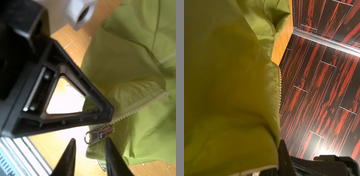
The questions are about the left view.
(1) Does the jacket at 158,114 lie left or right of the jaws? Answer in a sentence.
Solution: It's right for the jacket at 158,114.
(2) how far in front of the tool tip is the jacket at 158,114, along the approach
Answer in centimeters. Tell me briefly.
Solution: Still 10.5 cm.
